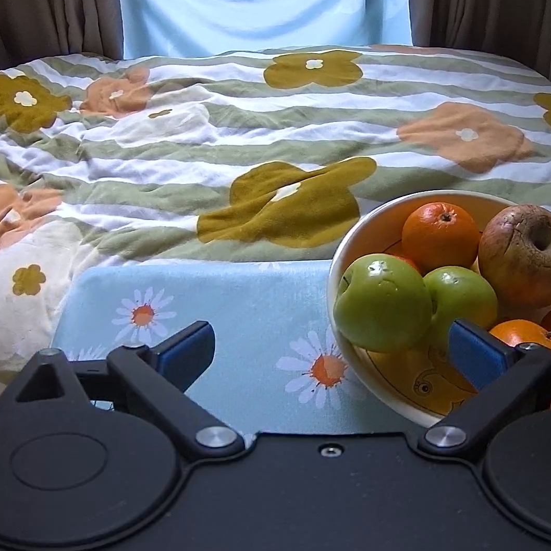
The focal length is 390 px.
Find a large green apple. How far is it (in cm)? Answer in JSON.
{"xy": [382, 304], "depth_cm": 19.3}
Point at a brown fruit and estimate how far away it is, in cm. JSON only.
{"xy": [526, 248], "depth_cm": 22.1}
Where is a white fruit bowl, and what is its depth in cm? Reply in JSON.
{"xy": [416, 382], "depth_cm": 22.2}
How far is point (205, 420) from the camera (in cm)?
6.6
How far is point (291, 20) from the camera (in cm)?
129.6
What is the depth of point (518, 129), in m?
0.771
